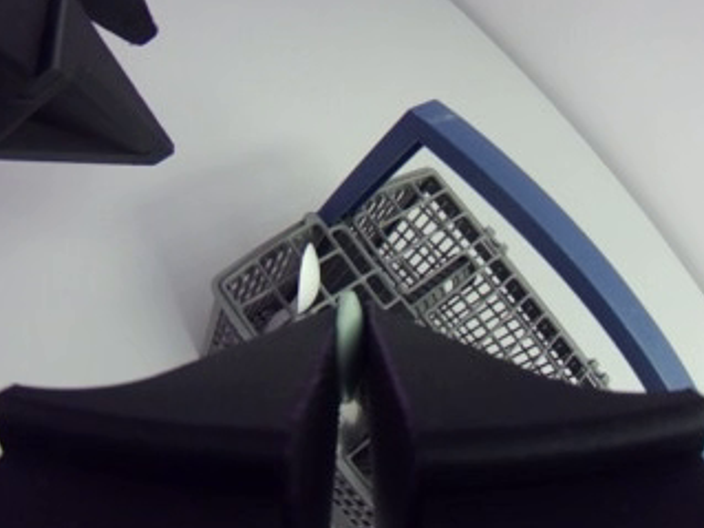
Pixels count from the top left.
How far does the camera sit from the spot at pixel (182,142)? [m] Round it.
It's 0.37 meters away.

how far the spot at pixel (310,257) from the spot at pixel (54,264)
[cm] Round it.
Close to 21 centimeters.

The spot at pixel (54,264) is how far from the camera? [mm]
296 millimeters or so.

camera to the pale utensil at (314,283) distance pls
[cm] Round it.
Close to 20 centimeters.

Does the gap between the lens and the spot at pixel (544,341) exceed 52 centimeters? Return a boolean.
False

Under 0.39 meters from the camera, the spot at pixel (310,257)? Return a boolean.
True

